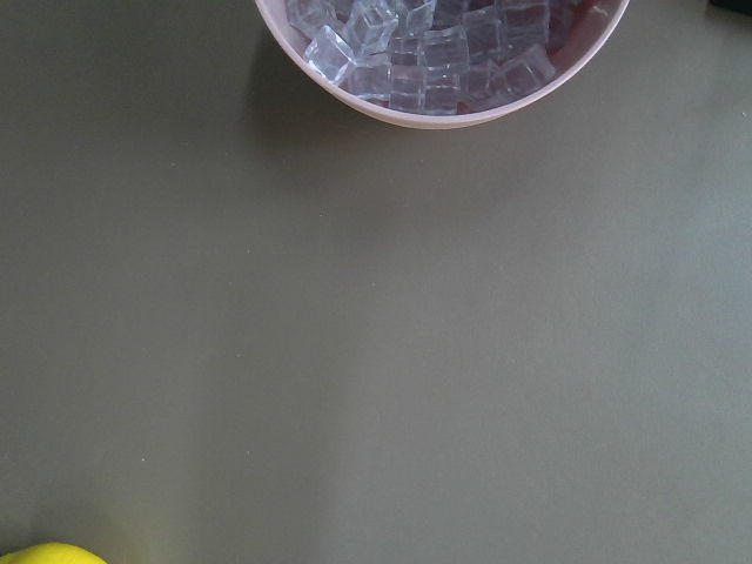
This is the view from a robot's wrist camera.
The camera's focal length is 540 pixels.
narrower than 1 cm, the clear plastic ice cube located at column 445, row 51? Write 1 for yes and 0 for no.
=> 0
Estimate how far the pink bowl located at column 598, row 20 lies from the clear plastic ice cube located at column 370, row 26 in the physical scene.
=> 12.3 cm.
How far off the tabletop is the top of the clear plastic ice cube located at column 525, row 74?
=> 7.3 cm.
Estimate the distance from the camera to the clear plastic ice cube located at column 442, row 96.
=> 31.1 cm.
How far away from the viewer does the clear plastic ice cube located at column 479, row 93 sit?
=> 30.6 cm.
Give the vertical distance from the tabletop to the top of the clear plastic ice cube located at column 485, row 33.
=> 5.8 cm.
